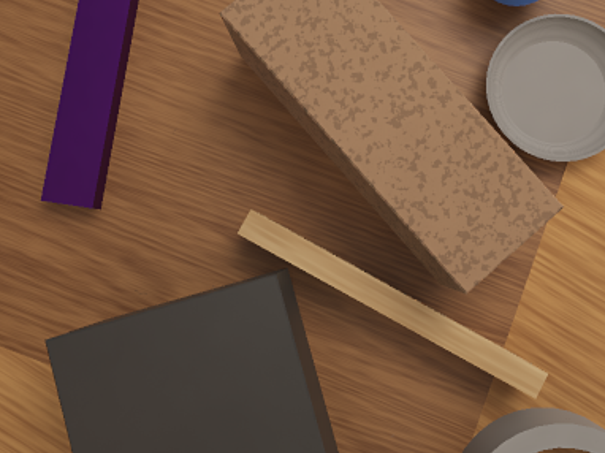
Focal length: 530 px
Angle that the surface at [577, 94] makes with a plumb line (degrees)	90
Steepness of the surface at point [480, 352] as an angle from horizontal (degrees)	0
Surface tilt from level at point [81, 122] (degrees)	0
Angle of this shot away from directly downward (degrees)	4
